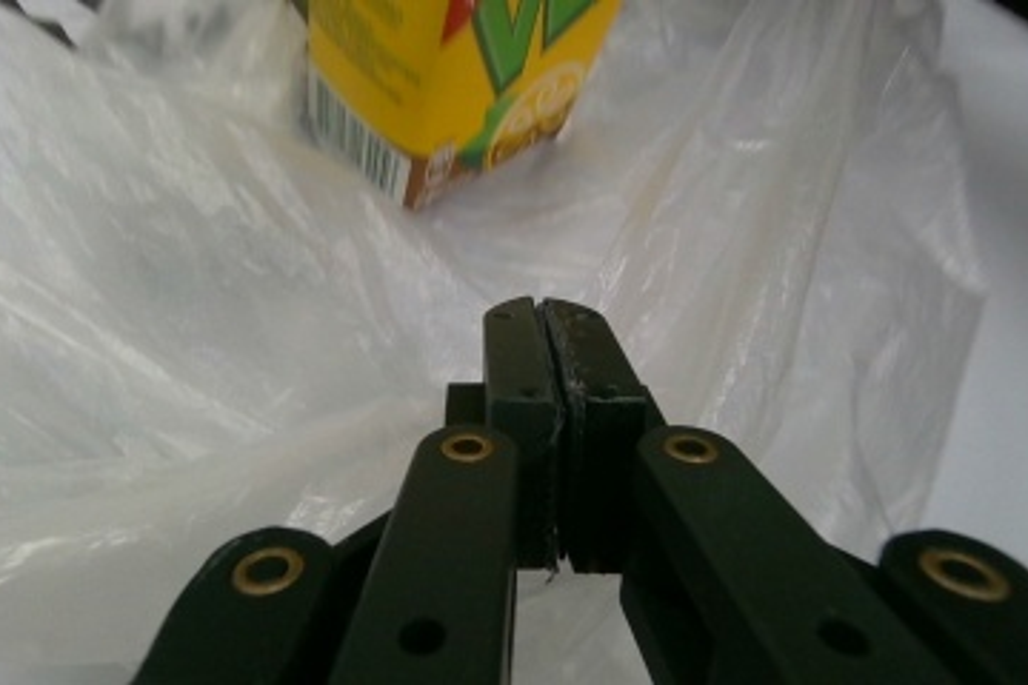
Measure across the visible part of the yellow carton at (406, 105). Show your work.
Physical size ≈ 7.3 cm
Opposite edges: (304, 105), (575, 105)
Size in pixels = 575 - 304 = 271 px
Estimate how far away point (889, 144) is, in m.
0.221
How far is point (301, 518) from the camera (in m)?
0.109
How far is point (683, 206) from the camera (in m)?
0.186
